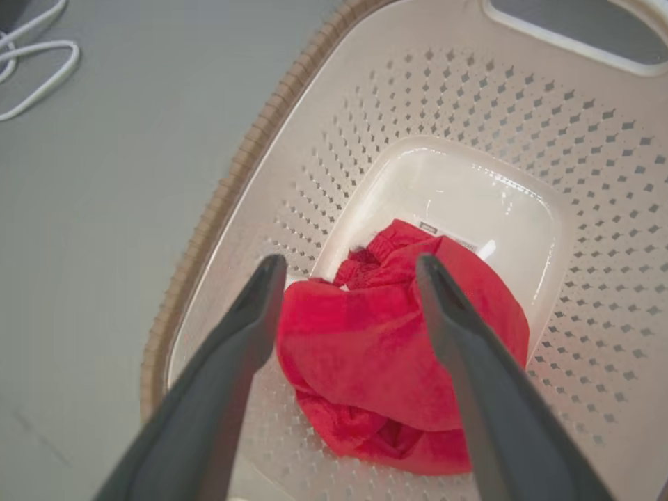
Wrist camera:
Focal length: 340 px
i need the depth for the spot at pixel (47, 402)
13.7 inches
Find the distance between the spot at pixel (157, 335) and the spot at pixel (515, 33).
9.6 inches
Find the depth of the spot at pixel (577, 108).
7.4 inches
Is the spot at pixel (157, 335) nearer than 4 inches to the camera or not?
No
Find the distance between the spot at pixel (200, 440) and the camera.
2.4 inches
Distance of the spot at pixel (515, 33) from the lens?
6.7 inches
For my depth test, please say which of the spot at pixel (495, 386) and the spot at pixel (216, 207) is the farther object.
The spot at pixel (216, 207)
